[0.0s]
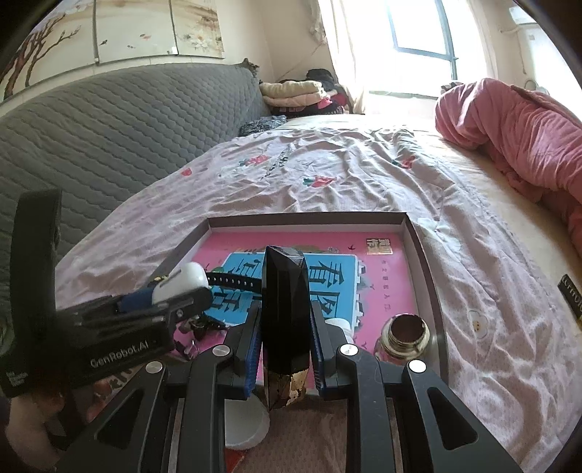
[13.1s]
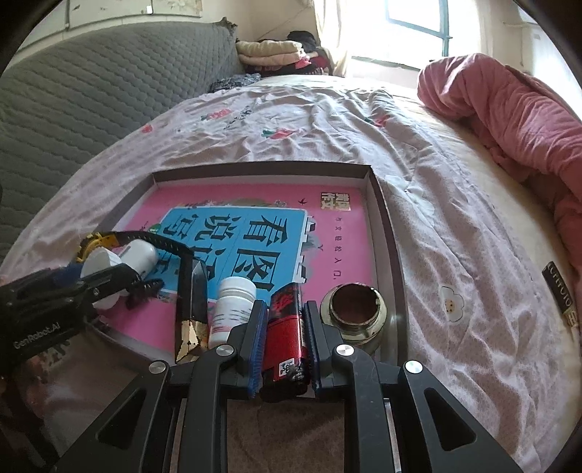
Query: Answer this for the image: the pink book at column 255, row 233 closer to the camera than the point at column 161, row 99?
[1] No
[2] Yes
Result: 2
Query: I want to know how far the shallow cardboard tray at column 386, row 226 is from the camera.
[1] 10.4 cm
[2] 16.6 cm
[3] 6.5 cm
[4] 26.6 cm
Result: 2
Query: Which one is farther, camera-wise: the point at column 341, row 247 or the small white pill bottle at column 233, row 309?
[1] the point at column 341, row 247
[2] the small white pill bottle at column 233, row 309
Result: 1
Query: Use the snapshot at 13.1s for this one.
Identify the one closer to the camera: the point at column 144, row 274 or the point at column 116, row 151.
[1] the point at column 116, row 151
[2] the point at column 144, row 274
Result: 2
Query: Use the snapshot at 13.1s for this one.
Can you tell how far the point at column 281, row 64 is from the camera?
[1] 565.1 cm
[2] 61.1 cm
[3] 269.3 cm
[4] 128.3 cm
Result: 4
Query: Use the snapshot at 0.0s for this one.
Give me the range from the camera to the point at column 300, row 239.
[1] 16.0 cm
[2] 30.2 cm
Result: 2
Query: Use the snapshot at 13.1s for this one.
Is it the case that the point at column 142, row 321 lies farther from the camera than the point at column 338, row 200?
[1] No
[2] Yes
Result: 1
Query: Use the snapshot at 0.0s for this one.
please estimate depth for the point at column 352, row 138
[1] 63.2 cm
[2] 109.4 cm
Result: 1
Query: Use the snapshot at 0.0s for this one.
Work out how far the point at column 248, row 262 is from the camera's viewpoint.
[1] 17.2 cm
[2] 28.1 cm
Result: 2
